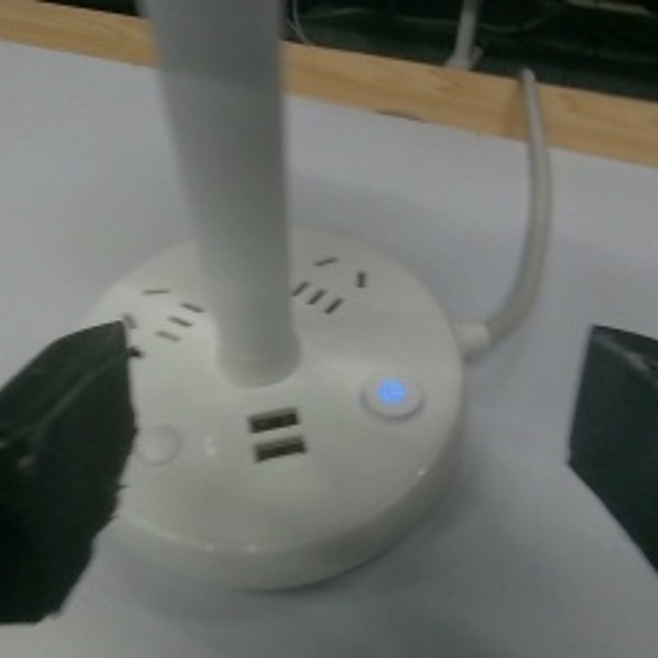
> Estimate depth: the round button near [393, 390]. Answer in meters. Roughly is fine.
0.16
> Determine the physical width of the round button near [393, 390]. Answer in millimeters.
16
